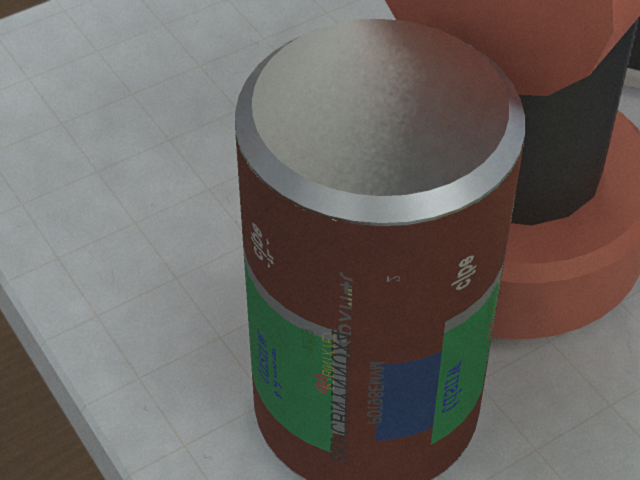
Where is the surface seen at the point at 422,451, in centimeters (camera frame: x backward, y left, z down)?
(-35.2, -2.7, 5.7)

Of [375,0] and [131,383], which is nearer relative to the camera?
[131,383]

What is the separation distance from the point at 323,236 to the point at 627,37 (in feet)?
0.376

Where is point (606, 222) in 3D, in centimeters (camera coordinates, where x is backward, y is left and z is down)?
(-38.9, -8.5, -0.5)

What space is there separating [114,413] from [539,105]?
152 millimetres

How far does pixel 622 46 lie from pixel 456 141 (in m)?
0.084

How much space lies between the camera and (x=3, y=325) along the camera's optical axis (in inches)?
52.67

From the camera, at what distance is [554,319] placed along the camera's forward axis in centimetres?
39.4

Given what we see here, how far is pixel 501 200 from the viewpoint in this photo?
0.961ft

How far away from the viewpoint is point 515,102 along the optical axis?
299 mm

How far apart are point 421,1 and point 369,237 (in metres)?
0.080

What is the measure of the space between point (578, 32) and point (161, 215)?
0.177 metres

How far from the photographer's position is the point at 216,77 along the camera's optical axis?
483 mm

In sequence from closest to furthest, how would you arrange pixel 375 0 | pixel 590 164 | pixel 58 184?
pixel 590 164, pixel 58 184, pixel 375 0

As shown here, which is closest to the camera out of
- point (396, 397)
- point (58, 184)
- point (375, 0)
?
point (396, 397)

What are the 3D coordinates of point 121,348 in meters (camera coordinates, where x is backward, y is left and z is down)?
(-0.402, 0.061, 0.033)

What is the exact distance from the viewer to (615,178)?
401 mm

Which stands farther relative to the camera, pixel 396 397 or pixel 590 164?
pixel 590 164

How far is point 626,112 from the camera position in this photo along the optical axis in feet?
1.543

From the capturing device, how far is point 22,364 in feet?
4.285

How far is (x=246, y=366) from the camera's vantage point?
0.398 meters

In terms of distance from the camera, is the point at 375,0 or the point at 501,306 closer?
the point at 501,306
